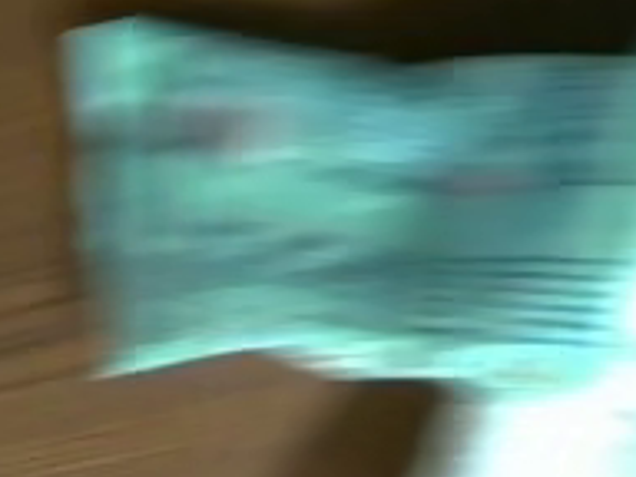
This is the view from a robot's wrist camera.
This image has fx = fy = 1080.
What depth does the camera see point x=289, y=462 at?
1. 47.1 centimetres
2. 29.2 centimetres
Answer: 2
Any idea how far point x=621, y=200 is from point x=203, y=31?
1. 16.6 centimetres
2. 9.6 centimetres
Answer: 2
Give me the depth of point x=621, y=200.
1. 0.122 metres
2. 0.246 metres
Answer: 2
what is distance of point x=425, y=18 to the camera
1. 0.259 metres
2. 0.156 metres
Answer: 1
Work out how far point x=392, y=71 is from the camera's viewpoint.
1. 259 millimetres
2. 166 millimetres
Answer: 1
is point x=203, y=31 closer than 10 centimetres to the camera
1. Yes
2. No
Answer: 2
